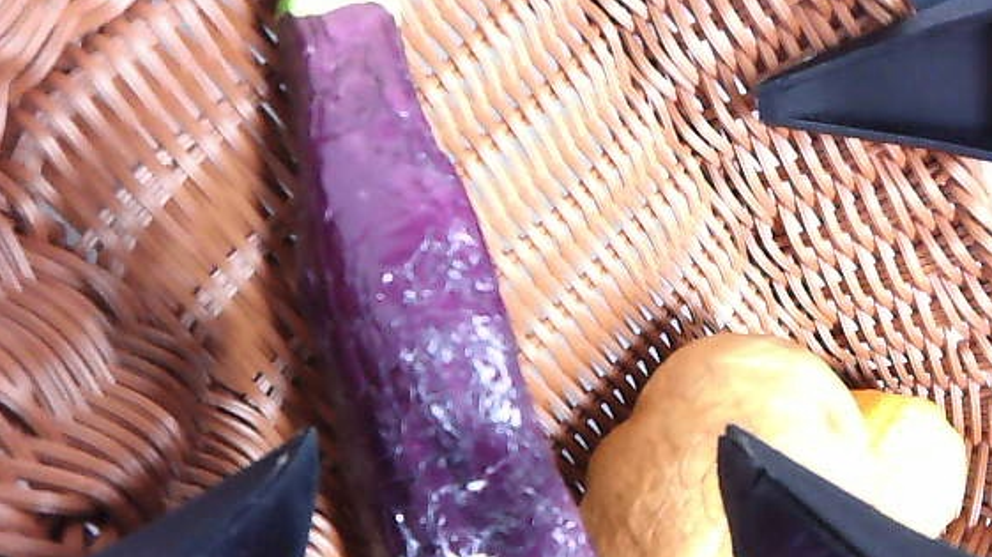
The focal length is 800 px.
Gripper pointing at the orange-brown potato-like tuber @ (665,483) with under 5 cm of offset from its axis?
Yes
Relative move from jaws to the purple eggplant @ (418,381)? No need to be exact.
Left 1 cm, up 2 cm, back 1 cm
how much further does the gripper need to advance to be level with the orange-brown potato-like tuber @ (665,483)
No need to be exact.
1 cm
